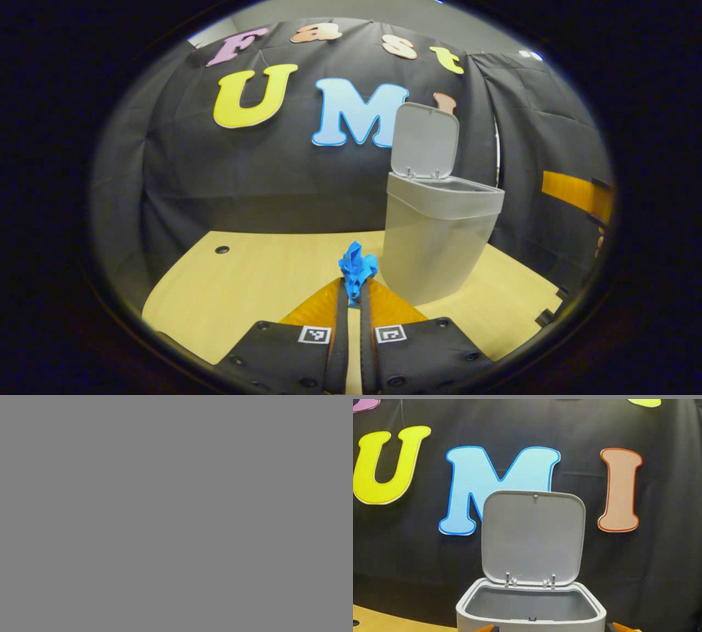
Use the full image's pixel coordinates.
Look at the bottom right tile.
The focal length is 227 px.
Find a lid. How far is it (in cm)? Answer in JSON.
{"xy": [533, 534], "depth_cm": 42.7}
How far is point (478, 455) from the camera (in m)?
0.611
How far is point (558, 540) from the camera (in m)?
0.436
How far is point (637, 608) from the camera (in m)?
0.766
